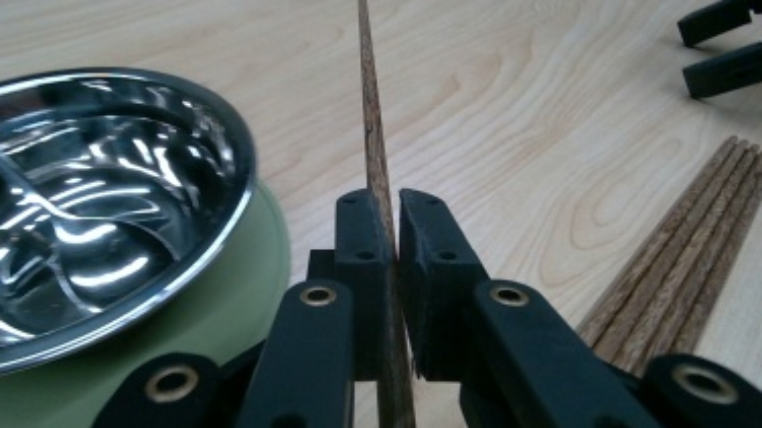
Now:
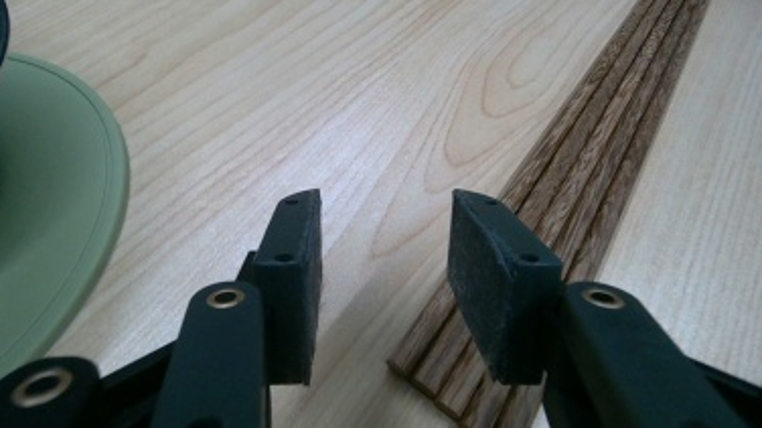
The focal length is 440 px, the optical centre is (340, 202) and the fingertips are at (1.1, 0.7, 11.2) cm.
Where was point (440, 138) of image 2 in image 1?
[535, 261]
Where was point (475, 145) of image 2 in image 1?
[564, 271]
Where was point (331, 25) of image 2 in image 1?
[445, 152]
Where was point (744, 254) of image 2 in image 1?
out of view
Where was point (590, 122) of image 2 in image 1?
[665, 266]
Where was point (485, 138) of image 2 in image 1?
[573, 267]
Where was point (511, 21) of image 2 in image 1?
[596, 166]
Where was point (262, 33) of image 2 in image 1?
[391, 152]
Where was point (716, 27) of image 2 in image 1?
out of view
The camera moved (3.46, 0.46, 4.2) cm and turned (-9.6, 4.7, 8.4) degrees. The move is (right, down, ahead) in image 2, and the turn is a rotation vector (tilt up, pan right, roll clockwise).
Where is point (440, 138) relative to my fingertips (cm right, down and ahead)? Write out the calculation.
In image 1: (535, 261)
Lens distortion: small
Corrected for the turn = (535, 261) rotated by (9.6, -4.7, -8.4) degrees = (494, 161)
Disparity in x = 494 - 440 = 54 px
Pixels from centre = 494 - 340 = 154 px
Depth = (focal length * move right - pixels from centre * move ahead) / disparity = (440 * 3.46 - 154 * 4.2) / 54 = (1522.4 - 646.8) / 54 = 875.6 / 54 = 16.2 cm
Right of the camera = (x - centre x) * depth / focal length = (440 - 340) * 16.2 / 440 = 3.7 cm
Down from the camera = (y - centre y) * depth / focal length = (138 - 202) * 16.2 / 440 = -2.4 cm
From the fingertips = (right, down, depth) - fingertips = (3.7, -2.4, 16.2) - (1.1, 0.7, 11.2) = (2.6, -3.1, 5.0) cm
Would closing now pinch that exact spot? no
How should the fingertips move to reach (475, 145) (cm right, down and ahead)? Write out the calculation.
In image 1: (564, 271)
Lens distortion: small
Corrected for the turn = (564, 271) rotated by (9.6, -4.7, -8.4) degrees = (521, 166)
Disparity in x = 521 - 475 = 46 px
Pixels from centre = 521 - 340 = 181 px
Depth = (focal length * move right - pixels from centre * move ahead) / disparity = (440 * 3.46 - 181 * 4.2) / 46 = (1522.4 - 760.2) / 46 = 762.2 / 46 = 16.6 cm
Right of the camera = (x - centre x) * depth / focal length = (475 - 340) * 16.6 / 440 = 5.1 cm
Down from the camera = (y - centre y) * depth / focal length = (145 - 202) * 16.6 / 440 = -2.2 cm
From the fingertips = (right, down, depth) - fingertips = (5.1, -2.2, 16.6) - (1.1, 0.7, 11.2) = (4.0, -2.9, 5.4) cm
Would closing now pinch that exact spot? no
